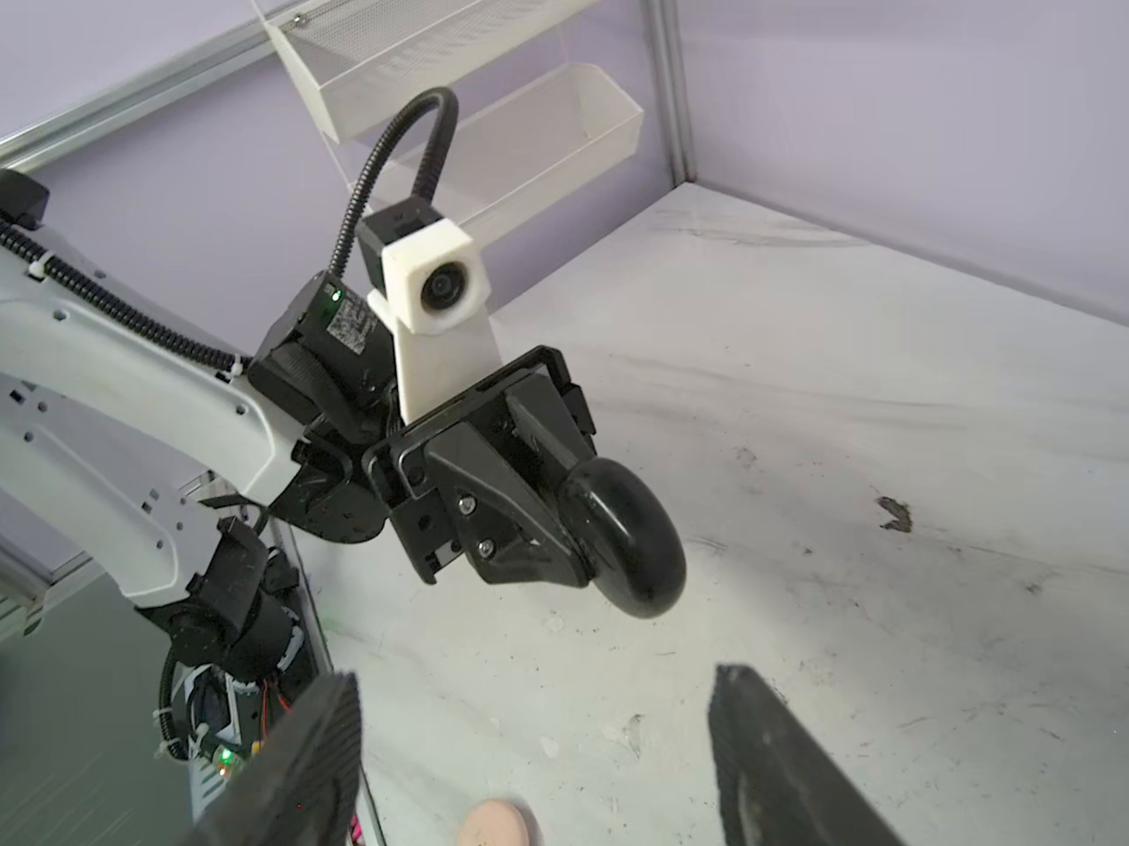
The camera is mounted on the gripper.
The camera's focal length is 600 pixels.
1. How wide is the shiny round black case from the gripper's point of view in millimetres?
roughly 26 mm
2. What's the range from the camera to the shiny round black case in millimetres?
roughly 173 mm
